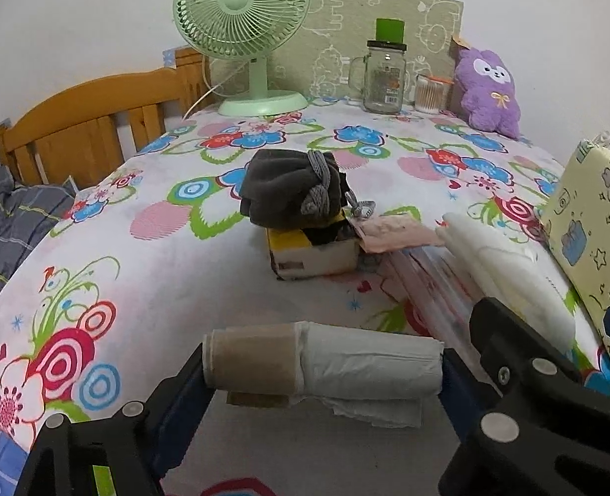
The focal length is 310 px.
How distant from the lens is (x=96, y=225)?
0.235 m

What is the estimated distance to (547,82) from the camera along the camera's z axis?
49.7 cm

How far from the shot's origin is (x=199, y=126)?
1.509ft

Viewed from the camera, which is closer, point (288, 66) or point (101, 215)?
point (101, 215)

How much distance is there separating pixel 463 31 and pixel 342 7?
27.2cm

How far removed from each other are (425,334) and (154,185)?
0.286 m

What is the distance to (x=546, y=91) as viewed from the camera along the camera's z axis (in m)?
0.513

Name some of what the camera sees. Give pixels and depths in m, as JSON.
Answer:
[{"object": "small yellow-and-white box", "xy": [312, 256], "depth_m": 0.170}]

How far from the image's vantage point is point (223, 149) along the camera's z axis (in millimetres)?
357

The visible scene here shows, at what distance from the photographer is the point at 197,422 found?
0.272 feet

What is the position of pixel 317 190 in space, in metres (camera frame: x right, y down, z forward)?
(0.006, -0.030, 0.156)

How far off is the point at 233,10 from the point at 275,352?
1.528 ft

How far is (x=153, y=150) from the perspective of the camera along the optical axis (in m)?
0.383

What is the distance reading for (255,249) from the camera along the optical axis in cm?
20.1

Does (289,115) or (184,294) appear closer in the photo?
(184,294)

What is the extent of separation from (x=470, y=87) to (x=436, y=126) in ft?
0.497

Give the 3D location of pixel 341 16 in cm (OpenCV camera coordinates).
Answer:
(6.7, -49.8, 51.0)

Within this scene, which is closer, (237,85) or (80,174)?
(237,85)
